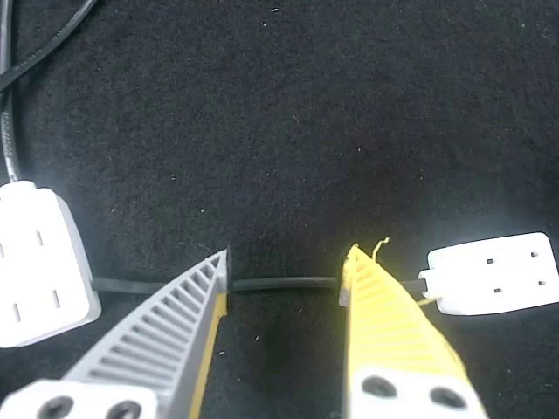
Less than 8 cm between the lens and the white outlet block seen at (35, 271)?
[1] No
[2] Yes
[1] No

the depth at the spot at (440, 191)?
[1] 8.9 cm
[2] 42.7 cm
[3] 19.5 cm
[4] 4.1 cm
[3] 19.5 cm

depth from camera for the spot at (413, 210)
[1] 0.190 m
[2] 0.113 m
[1] 0.190 m

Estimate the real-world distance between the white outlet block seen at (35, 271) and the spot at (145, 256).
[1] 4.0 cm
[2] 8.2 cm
[1] 4.0 cm

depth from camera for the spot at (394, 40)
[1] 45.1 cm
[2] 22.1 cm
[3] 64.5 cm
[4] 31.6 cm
[2] 22.1 cm

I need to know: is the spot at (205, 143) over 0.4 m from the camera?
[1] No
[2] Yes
[1] No

